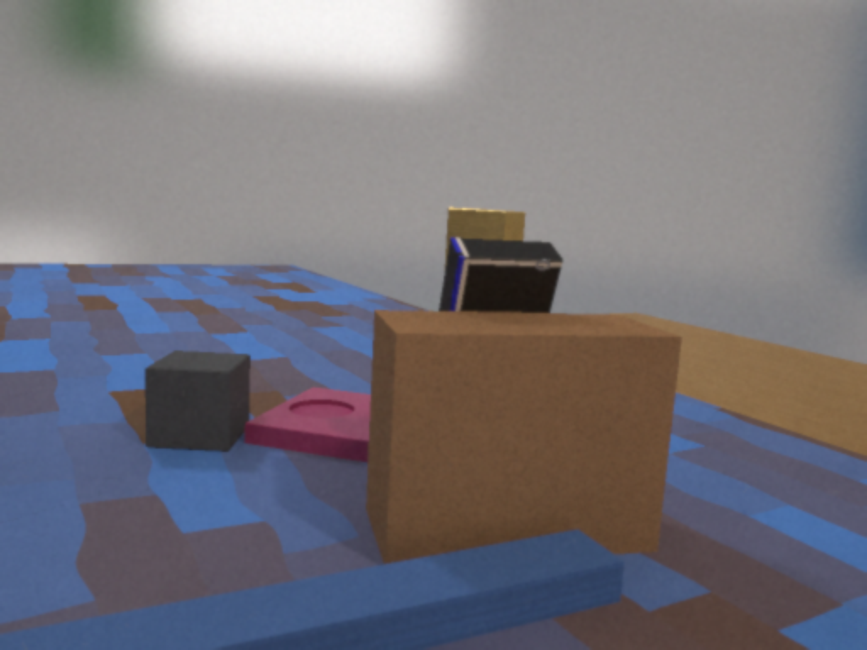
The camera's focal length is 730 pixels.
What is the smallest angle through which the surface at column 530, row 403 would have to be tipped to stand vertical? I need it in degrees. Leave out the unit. 0
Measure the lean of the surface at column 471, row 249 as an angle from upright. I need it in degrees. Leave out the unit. 67
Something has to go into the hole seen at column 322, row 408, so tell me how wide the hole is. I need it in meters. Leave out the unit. 0.036
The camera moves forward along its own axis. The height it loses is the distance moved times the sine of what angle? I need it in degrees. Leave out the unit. 10
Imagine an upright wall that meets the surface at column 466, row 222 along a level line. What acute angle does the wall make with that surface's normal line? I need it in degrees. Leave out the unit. 90
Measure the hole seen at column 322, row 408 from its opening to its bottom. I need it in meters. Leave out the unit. 0.003
